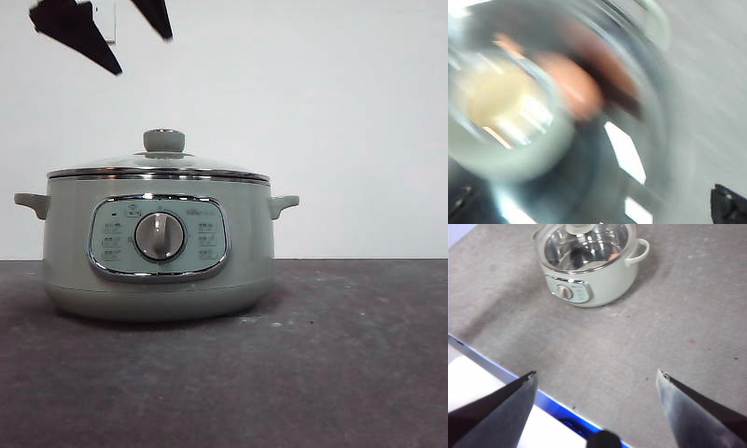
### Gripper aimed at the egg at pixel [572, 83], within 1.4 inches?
Yep

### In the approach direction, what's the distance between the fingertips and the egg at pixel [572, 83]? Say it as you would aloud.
Eight inches

